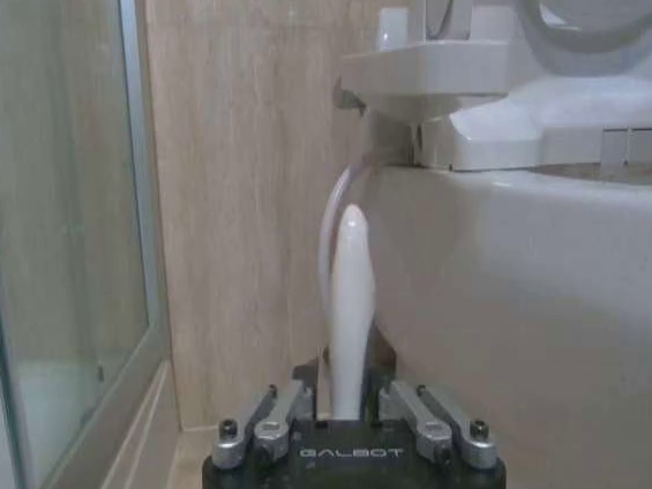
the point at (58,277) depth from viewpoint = 18.0 inches
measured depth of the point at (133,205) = 24.5 inches
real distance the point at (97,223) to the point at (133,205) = 2.9 inches
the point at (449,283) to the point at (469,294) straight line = 1.1 inches
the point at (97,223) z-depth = 21.8 inches
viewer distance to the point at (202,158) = 25.0 inches
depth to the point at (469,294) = 13.0 inches
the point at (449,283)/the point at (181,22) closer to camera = the point at (449,283)
